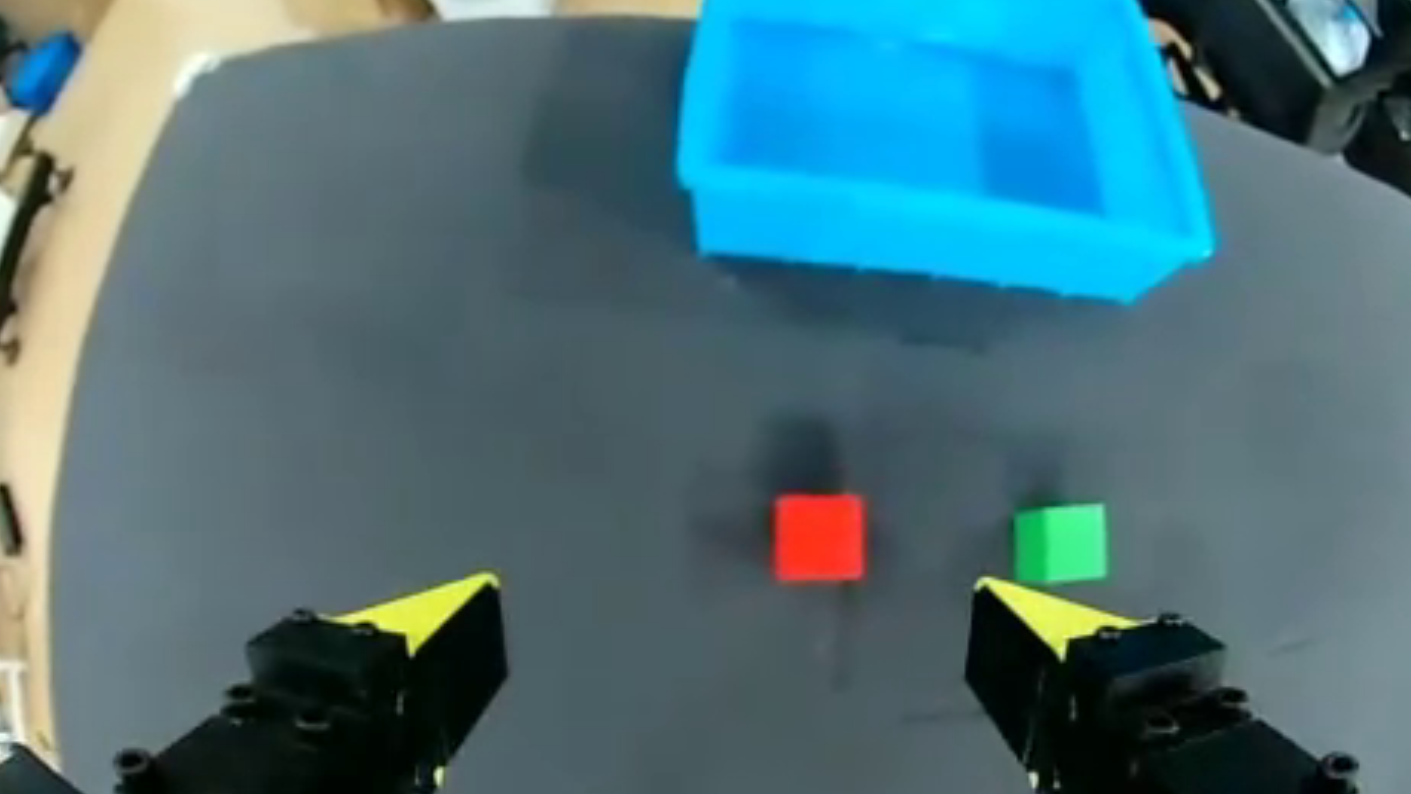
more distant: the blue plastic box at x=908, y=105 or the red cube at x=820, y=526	blue plastic box
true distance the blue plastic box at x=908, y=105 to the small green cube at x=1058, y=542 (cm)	22.8
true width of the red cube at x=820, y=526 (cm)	3.1
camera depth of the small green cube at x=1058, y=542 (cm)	22.4
